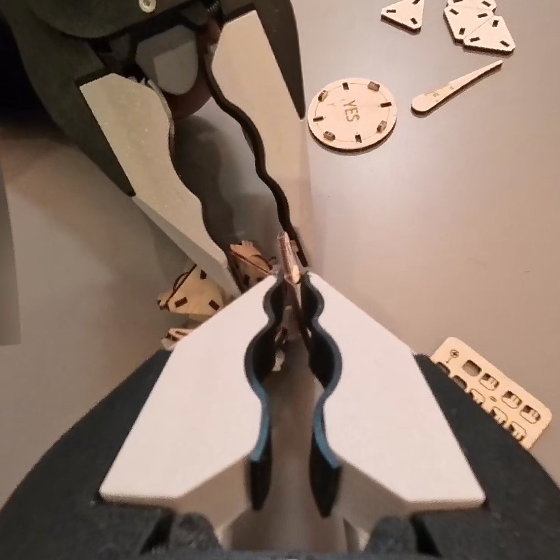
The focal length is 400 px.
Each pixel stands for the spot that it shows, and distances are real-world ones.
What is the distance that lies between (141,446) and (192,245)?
11.3 cm

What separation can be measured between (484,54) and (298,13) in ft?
0.414

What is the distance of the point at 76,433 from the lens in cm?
7.3

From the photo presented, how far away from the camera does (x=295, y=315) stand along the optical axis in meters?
0.156

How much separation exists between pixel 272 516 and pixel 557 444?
12.8 cm

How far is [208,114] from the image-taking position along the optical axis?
26.7 cm

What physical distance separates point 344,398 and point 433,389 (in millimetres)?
19

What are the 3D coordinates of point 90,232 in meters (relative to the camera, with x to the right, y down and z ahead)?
(-0.113, -0.026, 0.245)

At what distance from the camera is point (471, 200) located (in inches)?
8.39

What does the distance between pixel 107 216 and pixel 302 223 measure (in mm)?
133

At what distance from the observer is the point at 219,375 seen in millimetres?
87

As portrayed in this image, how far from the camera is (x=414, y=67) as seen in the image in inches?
10.01

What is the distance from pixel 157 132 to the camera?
160mm

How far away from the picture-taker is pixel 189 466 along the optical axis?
67 millimetres

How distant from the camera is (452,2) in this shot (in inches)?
10.47

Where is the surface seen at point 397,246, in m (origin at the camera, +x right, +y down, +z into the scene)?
(0.062, -0.016, 0.210)

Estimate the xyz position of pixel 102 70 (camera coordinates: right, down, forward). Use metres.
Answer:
(-0.064, -0.074, 0.153)

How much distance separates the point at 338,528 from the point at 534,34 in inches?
11.78
